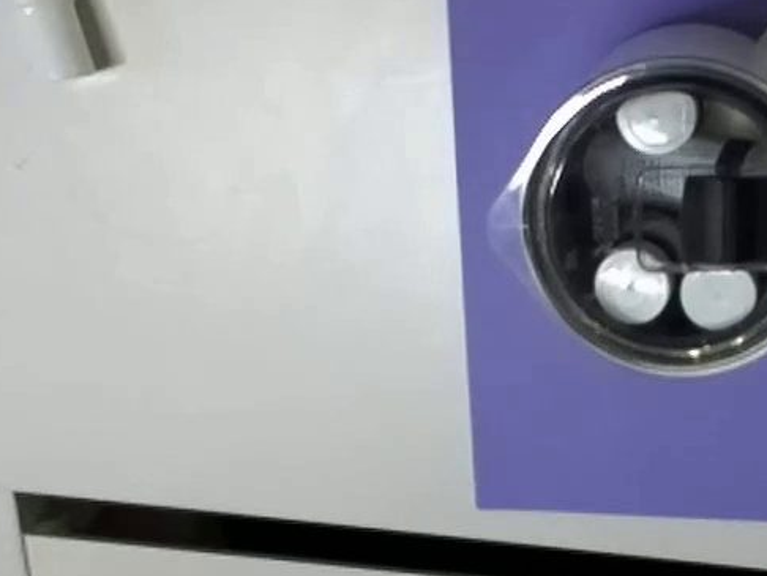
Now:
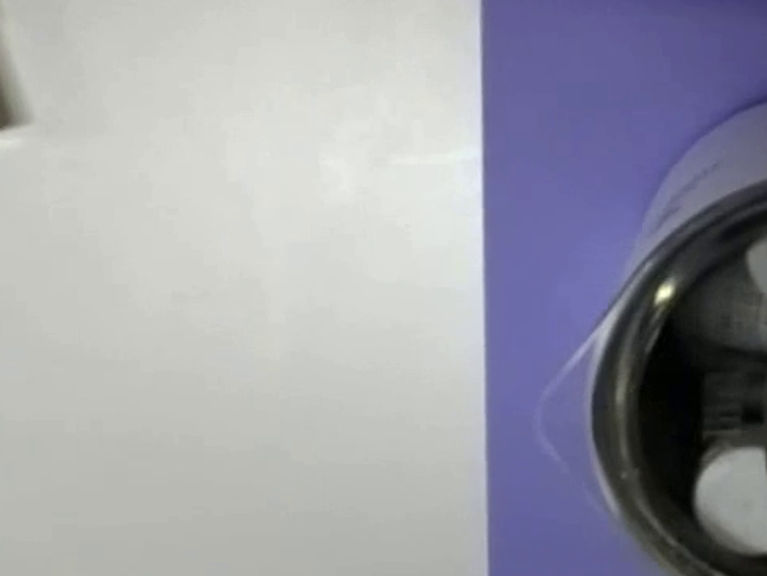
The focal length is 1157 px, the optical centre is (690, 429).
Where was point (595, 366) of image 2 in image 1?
[523, 195]
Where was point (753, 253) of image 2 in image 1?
[619, 115]
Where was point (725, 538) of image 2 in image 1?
[616, 313]
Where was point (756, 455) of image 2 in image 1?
[631, 252]
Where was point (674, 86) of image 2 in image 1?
[583, 21]
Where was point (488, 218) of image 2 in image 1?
[456, 122]
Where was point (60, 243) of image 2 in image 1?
[146, 152]
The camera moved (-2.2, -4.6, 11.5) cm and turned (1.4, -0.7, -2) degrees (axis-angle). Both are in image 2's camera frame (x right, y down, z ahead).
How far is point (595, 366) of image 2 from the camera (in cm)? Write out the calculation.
In image 1: (523, 195)
Lens distortion: small
Without the rotation = (523, 195) rotated by (-1.4, 0.7, 2) degrees = (546, 219)
Shift in y = 219 - 366 = -147 px
Pixels from centre = 219 - 429 = -210 px
Depth = (focal length · move down - pixels from centre · move ahead) / shift = (1157 · (-4.6) - (-210) · 11.5) / (-147) = (-5322.2 - (-2415)) / (-147) = -2907.2 / (-147) = 19.8 cm
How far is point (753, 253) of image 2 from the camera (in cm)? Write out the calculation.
In image 1: (619, 115)
Lens distortion: small
Without the rotation = (619, 115) rotated by (-1.4, 0.7, 2) degrees = (644, 143)
Shift in y = 143 - 253 = -110 px
Pixels from centre = 143 - 429 = -286 px
Depth = (focal length · move down - pixels from centre · move ahead) / shift = (1157 · (-4.6) - (-286) · 11.5) / (-110) = (-5322.2 - (-3289)) / (-110) = -2033.2 / (-110) = 18.5 cm
